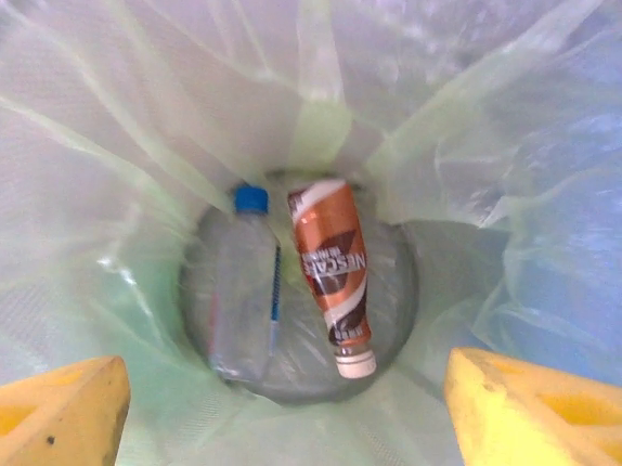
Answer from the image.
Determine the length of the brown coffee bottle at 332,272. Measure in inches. I'd say 6.6 inches.
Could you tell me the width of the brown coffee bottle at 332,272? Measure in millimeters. Roughly 50 millimeters.
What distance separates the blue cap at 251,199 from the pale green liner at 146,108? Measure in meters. approx 0.177 meters
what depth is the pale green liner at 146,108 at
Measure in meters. I'd estimate 0.220 meters.
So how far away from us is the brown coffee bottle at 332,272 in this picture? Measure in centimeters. It's roughly 34.2 centimeters from the lens.
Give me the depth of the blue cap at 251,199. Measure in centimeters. It's about 38.5 centimeters away.
